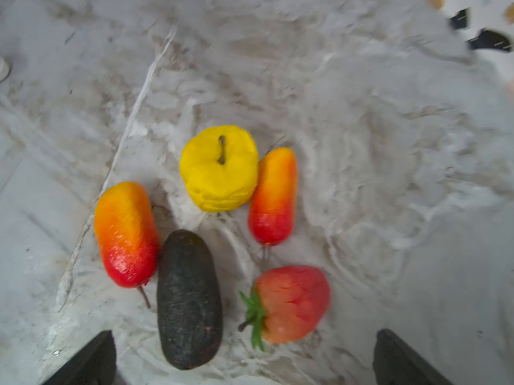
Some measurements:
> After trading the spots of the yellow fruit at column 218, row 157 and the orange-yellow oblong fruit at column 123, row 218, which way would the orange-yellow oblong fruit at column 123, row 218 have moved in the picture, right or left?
right
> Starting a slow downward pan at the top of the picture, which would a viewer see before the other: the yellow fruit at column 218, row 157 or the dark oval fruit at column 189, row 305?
the yellow fruit
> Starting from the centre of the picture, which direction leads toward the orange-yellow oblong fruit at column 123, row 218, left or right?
left
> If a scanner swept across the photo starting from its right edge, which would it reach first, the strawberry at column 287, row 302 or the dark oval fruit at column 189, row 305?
the strawberry
